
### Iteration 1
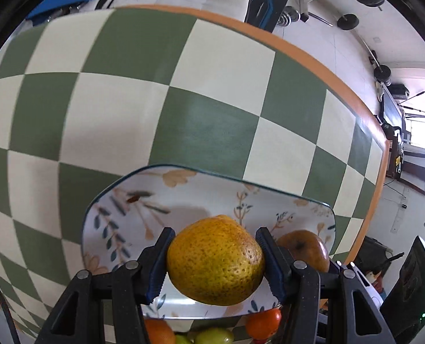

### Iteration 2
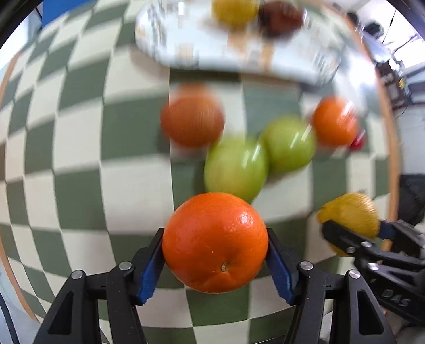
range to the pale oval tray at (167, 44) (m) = 0.170
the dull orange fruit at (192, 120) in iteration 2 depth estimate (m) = 0.134
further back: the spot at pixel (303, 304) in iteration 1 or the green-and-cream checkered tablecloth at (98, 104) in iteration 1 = green-and-cream checkered tablecloth at (98, 104) in iteration 1
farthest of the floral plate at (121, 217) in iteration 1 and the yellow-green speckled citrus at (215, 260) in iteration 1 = floral plate
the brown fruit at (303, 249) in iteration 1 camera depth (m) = 0.115
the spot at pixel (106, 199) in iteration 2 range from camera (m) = 0.169
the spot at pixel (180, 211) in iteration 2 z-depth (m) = 0.093
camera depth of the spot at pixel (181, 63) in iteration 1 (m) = 0.117
